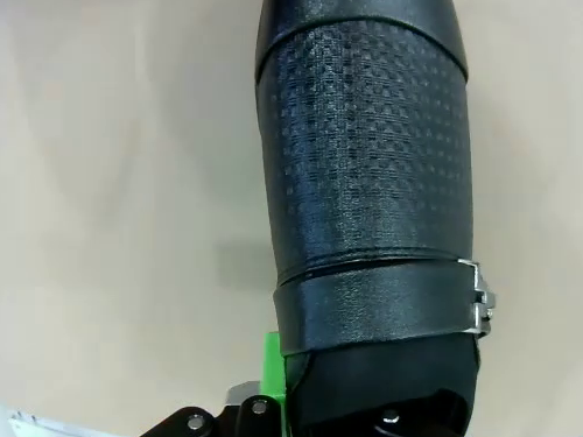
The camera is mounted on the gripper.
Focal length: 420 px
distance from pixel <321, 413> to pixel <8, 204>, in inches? approx. 9.1 in
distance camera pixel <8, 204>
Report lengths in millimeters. approx. 224 mm
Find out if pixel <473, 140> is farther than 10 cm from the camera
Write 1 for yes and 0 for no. 1
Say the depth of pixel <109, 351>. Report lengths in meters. approx. 0.252 m
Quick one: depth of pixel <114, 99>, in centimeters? approx. 19.8 cm
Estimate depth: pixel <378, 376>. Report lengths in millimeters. approx. 100 mm
